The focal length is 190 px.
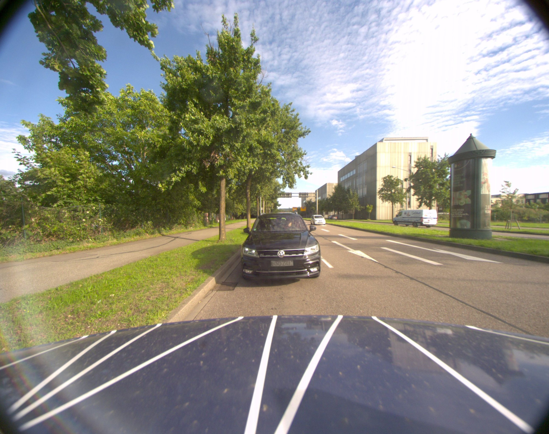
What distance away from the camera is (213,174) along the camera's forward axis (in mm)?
11840

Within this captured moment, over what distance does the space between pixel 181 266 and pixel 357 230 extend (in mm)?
16352

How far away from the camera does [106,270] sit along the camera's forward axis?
563 cm

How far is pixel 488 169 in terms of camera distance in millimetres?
9254

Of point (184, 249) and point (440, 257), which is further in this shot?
point (184, 249)

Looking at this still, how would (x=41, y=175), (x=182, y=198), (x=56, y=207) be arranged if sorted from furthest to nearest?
(x=182, y=198) > (x=56, y=207) > (x=41, y=175)

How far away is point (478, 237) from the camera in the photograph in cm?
932

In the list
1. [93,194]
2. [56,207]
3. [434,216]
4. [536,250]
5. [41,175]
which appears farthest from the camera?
[434,216]

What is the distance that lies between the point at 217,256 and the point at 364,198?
6905cm

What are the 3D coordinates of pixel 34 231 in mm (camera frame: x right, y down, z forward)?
(-8002, 420, 6409)

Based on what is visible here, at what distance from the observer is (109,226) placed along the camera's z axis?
9.36 m

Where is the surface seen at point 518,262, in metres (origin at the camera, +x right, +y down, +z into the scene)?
(7.64, 1.36, 6.07)

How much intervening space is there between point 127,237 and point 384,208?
63.0 meters

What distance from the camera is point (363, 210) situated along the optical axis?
68.0 meters

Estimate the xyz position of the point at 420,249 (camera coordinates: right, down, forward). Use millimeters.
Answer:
(6428, 1331, 8573)

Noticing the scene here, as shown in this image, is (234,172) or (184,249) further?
(234,172)

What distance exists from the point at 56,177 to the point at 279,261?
36.9 ft

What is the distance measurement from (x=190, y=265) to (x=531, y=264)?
34.2ft

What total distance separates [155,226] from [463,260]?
16048mm

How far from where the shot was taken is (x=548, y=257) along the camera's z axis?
5.68 metres

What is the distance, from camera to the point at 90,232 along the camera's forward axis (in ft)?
27.4

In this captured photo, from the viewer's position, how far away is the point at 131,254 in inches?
303

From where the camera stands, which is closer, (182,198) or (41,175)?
(41,175)
